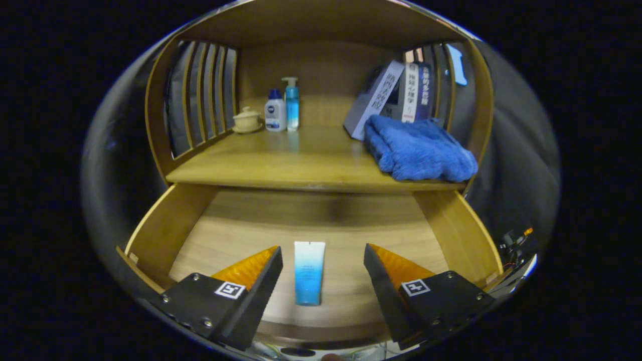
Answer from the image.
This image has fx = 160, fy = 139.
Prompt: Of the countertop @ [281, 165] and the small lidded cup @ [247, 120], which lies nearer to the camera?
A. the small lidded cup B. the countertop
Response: B

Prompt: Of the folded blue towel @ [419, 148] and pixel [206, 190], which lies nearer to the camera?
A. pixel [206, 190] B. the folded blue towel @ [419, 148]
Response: B

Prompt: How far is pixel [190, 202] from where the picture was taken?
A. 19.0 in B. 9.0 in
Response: B

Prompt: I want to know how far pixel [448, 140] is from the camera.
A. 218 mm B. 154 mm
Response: A

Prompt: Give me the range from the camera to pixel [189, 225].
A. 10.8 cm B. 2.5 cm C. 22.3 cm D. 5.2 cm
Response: C

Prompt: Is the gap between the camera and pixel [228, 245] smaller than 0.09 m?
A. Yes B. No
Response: B

